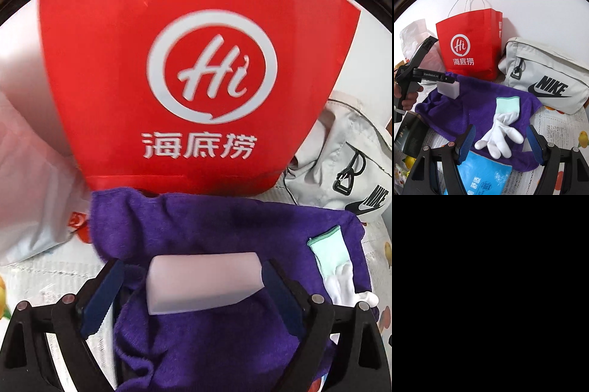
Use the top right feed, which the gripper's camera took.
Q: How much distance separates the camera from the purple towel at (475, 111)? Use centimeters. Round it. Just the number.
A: 26
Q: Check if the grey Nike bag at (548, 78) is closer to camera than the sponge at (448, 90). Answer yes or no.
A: Yes.
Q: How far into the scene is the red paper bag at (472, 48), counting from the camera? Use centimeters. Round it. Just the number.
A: 27
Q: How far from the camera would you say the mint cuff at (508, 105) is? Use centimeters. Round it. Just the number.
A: 26
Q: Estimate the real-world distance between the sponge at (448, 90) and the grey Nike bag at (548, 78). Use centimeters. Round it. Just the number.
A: 29
